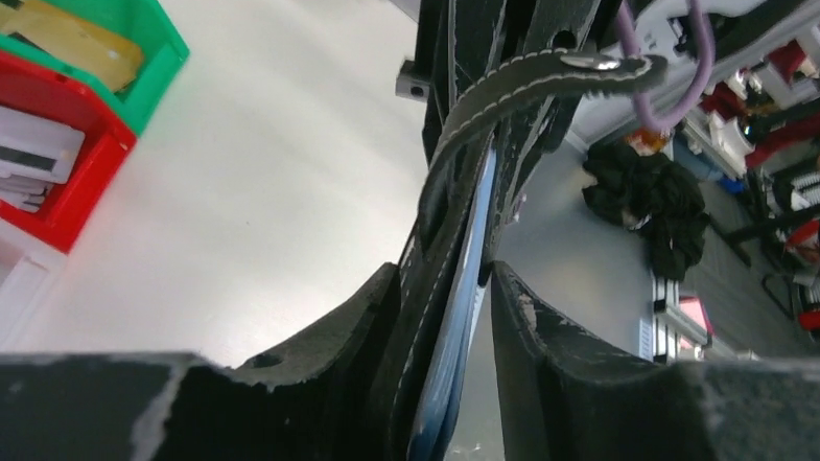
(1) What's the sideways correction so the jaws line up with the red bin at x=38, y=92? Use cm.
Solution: 32.7 to the left
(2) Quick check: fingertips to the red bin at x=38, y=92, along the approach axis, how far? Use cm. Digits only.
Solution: 22.4
